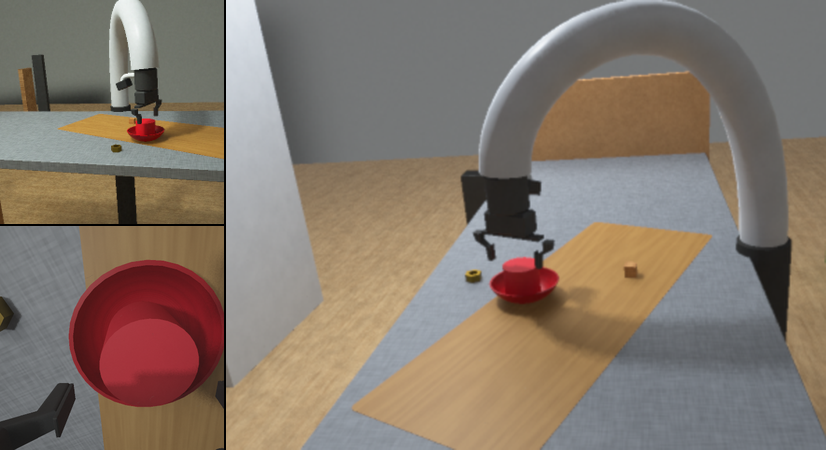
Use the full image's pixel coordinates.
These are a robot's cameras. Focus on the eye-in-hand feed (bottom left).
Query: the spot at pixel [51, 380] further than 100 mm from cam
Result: Yes
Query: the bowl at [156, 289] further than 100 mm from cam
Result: Yes
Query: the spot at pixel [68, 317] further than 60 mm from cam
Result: Yes
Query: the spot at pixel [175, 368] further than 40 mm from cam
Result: Yes
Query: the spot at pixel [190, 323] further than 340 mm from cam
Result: No
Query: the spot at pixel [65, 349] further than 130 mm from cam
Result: Yes
